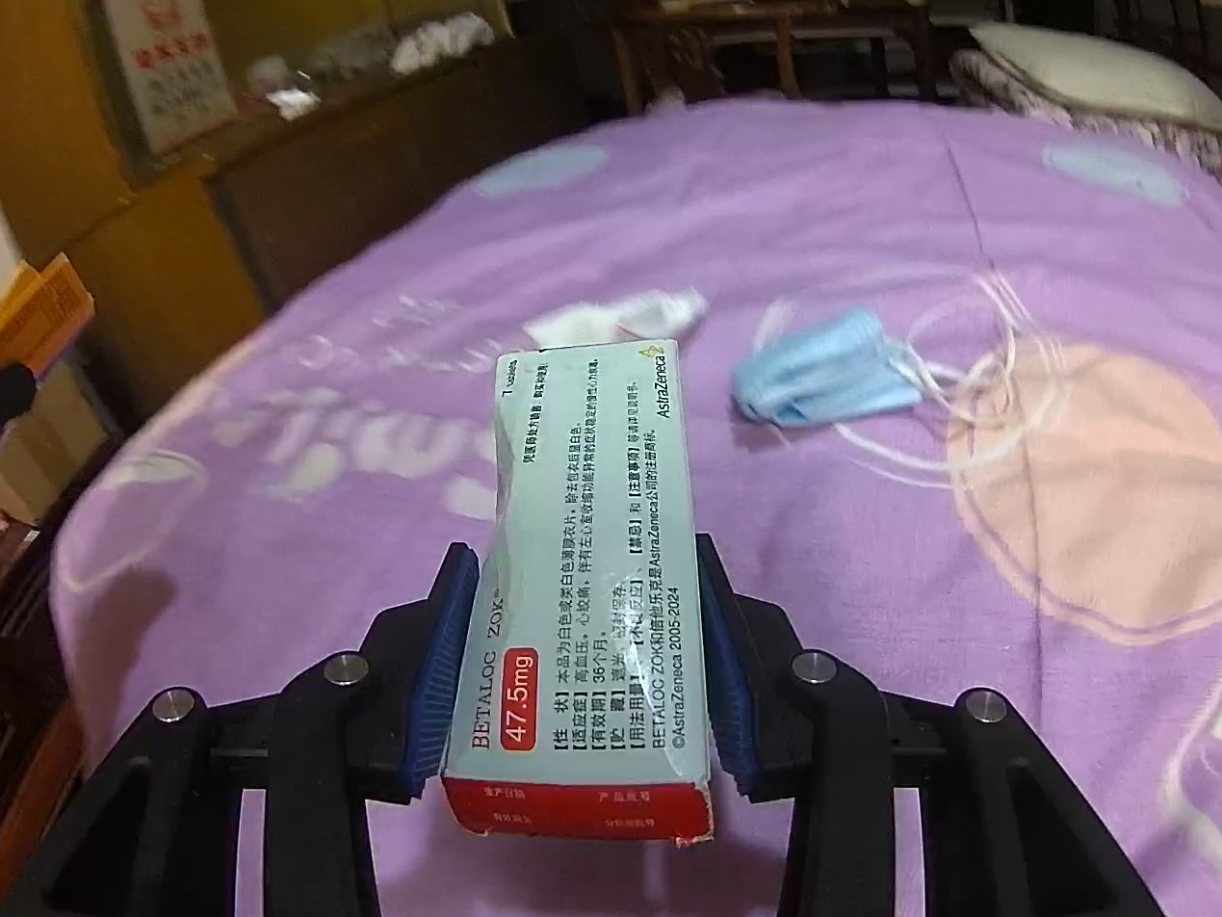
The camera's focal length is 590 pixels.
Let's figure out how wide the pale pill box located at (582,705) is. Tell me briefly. Something like 39 millimeters.
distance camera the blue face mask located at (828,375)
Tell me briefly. 204 millimeters, roughly.
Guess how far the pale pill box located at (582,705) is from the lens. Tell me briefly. I'd estimate 85 millimeters.
